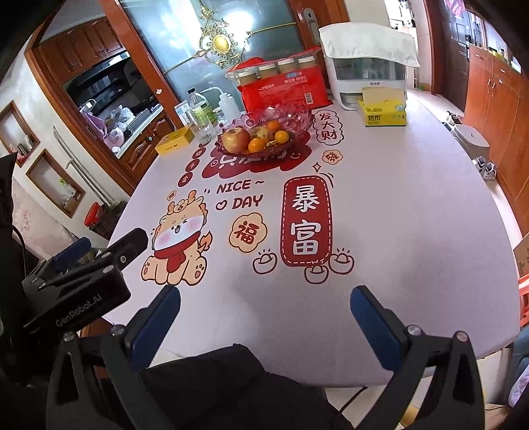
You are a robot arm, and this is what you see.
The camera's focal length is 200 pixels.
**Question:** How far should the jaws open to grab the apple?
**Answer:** ~66 millimeters

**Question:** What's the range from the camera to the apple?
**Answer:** ~423 millimeters

